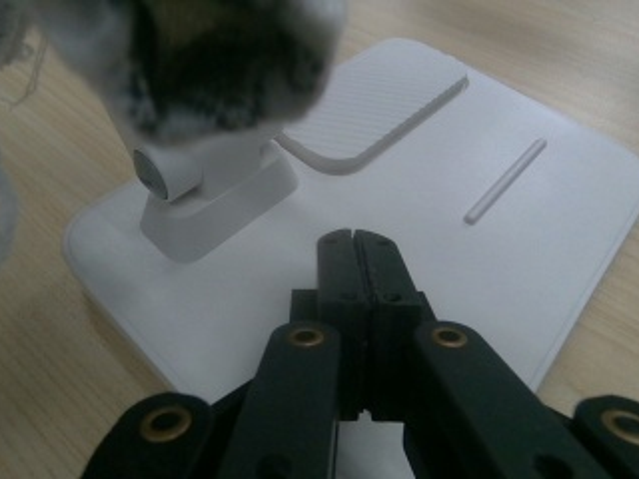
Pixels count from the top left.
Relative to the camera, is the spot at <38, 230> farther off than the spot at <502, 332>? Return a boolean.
true
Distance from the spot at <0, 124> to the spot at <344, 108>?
5.5 inches
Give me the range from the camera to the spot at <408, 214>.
5.2 inches
